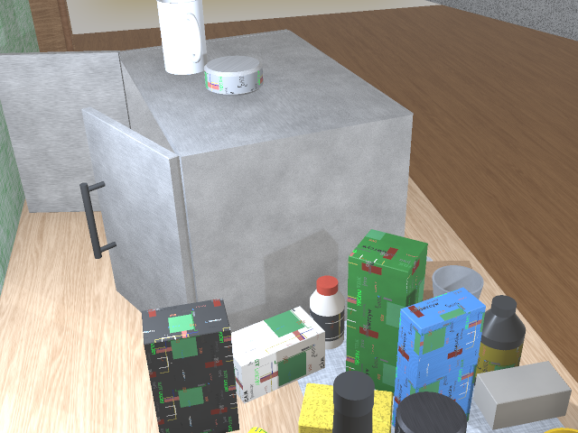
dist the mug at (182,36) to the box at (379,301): 505 mm
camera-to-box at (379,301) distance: 827 mm
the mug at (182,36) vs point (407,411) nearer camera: point (407,411)
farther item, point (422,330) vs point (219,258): point (219,258)
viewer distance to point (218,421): 832 mm
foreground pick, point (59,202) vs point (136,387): point (136,387)
